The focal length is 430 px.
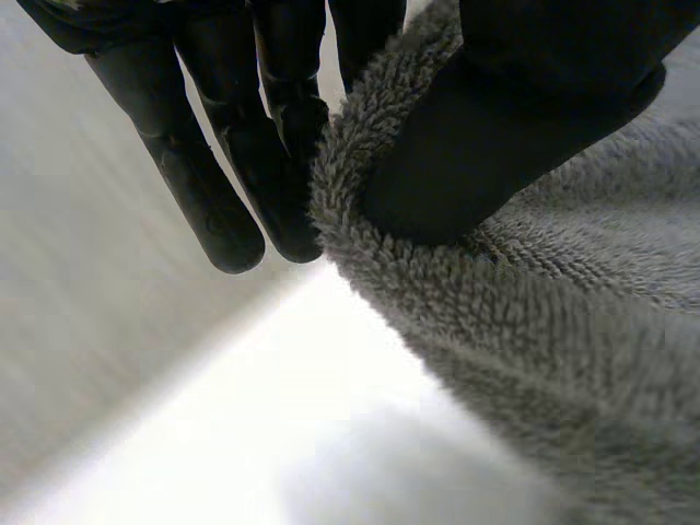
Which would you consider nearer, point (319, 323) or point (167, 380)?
point (319, 323)

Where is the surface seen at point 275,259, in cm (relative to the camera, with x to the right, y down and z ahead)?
(-11.1, -0.9, 62.7)

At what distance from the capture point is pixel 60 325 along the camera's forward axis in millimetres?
500

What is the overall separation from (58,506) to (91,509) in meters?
0.075

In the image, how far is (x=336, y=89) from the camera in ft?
2.127

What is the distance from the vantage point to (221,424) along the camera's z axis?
40.9 cm

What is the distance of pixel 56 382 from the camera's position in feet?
1.649

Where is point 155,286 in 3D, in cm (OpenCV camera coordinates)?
(-25.0, 2.5, 54.8)

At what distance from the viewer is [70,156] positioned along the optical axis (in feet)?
1.601

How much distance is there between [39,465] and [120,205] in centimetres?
32.2

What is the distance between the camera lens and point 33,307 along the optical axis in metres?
0.485

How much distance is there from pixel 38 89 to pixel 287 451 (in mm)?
469

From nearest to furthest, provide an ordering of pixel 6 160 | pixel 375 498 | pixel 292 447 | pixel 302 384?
1. pixel 375 498
2. pixel 292 447
3. pixel 302 384
4. pixel 6 160

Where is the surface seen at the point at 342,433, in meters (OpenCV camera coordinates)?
(-0.006, 0.122, 0.313)

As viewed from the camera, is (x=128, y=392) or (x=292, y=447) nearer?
(x=292, y=447)

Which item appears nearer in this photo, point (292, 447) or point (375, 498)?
point (375, 498)

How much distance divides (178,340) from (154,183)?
0.207 m

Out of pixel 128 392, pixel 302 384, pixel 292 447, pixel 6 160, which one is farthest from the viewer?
pixel 128 392

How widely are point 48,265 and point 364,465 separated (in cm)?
43.3

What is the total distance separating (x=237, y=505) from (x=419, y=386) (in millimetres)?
155

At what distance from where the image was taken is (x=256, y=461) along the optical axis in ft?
1.103

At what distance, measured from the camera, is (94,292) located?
0.514 metres

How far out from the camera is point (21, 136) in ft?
1.522
